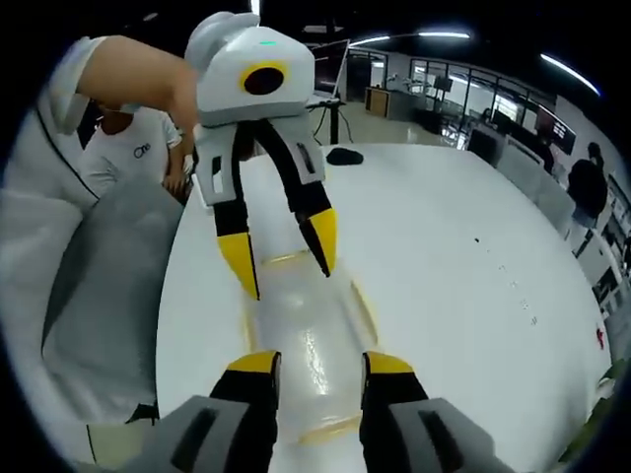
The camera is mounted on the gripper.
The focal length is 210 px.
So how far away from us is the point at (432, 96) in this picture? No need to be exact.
~3.13 metres
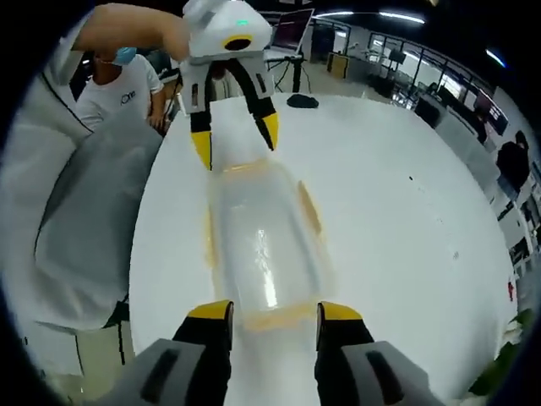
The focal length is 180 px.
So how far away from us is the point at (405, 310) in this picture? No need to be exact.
~0.18 metres
